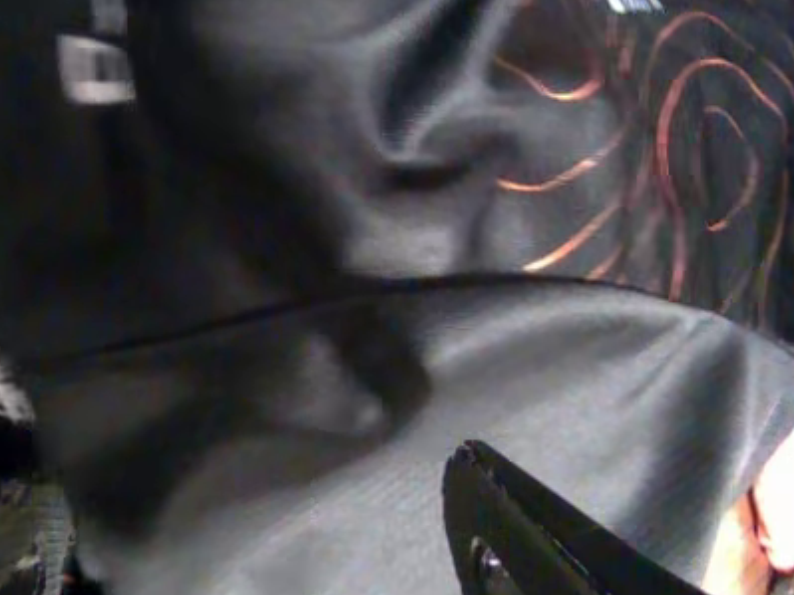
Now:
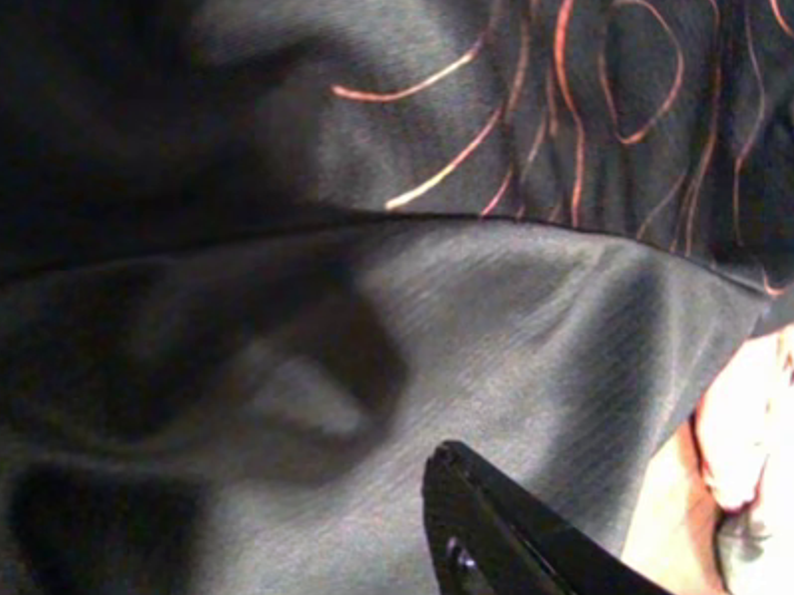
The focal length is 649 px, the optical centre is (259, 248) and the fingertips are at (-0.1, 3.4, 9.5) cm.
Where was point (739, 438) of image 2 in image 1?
out of view
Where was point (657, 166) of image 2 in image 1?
[738, 251]
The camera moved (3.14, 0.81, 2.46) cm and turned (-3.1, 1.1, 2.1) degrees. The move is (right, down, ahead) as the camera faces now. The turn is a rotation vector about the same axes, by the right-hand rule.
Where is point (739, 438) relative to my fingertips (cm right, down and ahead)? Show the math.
Same point in image 1: out of view, so can't triangulate
Estimated depth ≈ 23.8 cm
Right of the camera ≈ 17.8 cm
Down from the camera ≈ 7.1 cm
From the fingertips = (right, down, depth) − fingertips = (17.8, 7.1, 23.8) − (-0.1, 3.4, 9.5) = (17.9, 3.7, 14.3) cm
Would closing now pinch that exact spot? no
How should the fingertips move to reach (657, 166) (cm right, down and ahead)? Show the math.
Same point in image 1: (738, 251)
Lens distortion: small
Corrected for the turn = (738, 251) rotated by (3.1, -1.1, -2.1) degrees = (719, 199)
Parallax in x = 719 − 657 = 62 px
Pixels from centre = 719 − 259 = 460 px
Depth = (focal length × move right − pixels from centre × move ahead) / parallax = (649 × 3.14 − 460 × 2.46) / 62 = (2037.86 − 1131.6) / 62 = 906.26 / 62 = 14.6 cm
Right of the camera = (x − centre x) × depth / focal length = (657 − 259) × 14.6 / 649 = 9.0 cm
Down from the camera = (y − centre y) × depth / focal length = (166 − 248) × 14.6 / 649 = -1.8 cm
From the fingertips = (right, down, depth) − fingertips = (9.0, -1.8, 14.6) − (-0.1, 3.4, 9.5) = (9.1, -5.2, 5.1) cm
Would closing now pinch that exact spot? no
